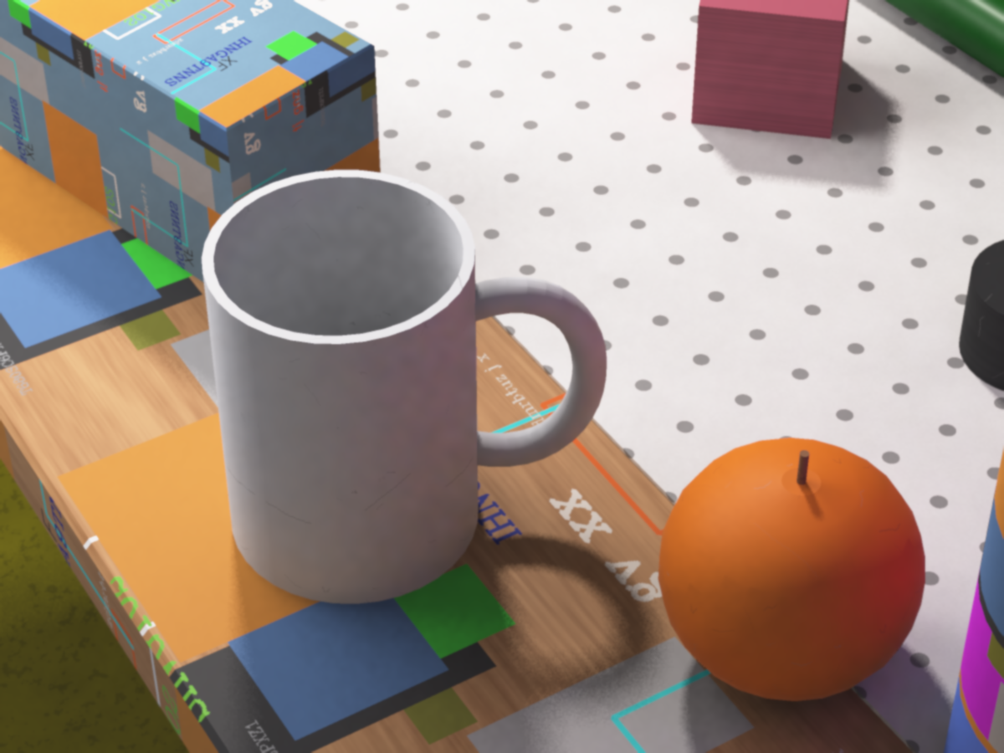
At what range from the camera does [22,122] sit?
2.642ft

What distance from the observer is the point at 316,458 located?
0.631 metres

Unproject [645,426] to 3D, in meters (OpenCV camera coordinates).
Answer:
(0.044, 0.015, 0.720)

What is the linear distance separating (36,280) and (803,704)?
295 mm

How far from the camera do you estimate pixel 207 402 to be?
0.731 metres

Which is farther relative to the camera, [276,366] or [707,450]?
[707,450]

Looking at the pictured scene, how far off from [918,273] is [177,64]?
24.9 cm

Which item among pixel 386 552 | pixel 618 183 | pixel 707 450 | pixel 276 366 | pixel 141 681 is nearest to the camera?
pixel 276 366

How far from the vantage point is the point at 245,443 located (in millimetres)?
642

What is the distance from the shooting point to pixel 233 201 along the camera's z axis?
732 mm

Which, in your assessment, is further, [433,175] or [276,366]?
[433,175]

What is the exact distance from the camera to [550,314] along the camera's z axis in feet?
2.104

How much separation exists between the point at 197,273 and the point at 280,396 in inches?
6.40

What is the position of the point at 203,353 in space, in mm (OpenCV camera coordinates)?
(-94, -7, 747)

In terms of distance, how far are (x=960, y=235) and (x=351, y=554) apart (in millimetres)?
255

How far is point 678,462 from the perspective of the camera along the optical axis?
709 mm

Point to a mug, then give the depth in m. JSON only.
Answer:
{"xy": [373, 407], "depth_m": 0.619}

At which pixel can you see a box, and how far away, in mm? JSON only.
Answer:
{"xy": [181, 105], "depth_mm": 724}

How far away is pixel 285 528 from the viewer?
25.73 inches
